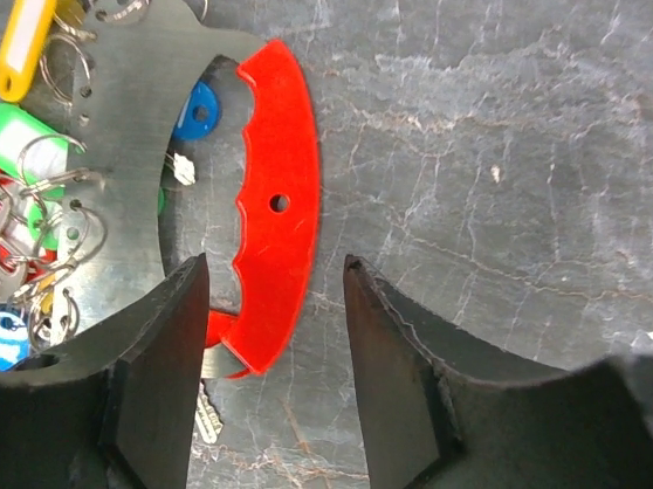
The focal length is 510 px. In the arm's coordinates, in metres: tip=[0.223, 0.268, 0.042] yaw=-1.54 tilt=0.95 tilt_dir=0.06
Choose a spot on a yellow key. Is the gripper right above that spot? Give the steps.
Yellow key: pixel (31, 18)
Spot straight below the gripper: (280, 262)
Offset right in the image ≈ -0.086 m
Offset up in the image ≈ 0.085 m
Image right, in the arm's axes = (cos(yaw), sin(yaw)) = (cos(-1.54), sin(-1.54)) = (0.031, -1.000)
Image up, in the arm's axes = (-sin(yaw), cos(yaw)) = (1.000, 0.031)
Move = offset right × image right + offset up × image up = -0.086 × (0.031, -1.000) + 0.085 × (1.000, 0.031) = (0.082, 0.089) m
Goal = tip + move = (0.223, 0.268) + (0.082, 0.089) = (0.305, 0.357) m
Length of the move = √(0.082² + 0.089²) = 0.121 m
Lined up (within 0.02 m)? 0.121 ≥ 0.02, so no
